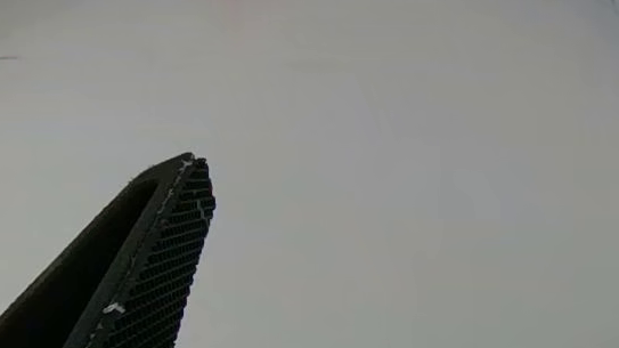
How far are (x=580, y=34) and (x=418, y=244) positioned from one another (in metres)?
0.215

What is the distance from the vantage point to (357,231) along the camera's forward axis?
32.4cm

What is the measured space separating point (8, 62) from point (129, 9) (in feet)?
0.284

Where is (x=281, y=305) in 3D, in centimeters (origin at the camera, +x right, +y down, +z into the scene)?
(-1.0, 5.2, 29.5)

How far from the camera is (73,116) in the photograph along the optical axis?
1.412ft

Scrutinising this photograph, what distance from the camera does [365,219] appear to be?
1.083ft

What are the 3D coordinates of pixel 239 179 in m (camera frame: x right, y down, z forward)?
(-0.031, 0.003, 0.365)

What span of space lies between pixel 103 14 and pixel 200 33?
0.082 m

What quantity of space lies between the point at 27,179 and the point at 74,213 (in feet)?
0.139

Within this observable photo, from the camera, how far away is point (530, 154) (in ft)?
1.156

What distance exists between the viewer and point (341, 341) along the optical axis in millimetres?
276

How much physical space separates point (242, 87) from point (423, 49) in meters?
0.110

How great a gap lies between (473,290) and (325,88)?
174 mm

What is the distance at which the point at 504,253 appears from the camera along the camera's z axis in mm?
301

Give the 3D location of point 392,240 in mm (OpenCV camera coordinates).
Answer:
(37, 28, 317)

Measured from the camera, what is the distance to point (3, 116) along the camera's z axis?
17.27 inches

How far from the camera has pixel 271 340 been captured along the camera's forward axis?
281 mm

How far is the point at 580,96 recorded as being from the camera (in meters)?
0.388
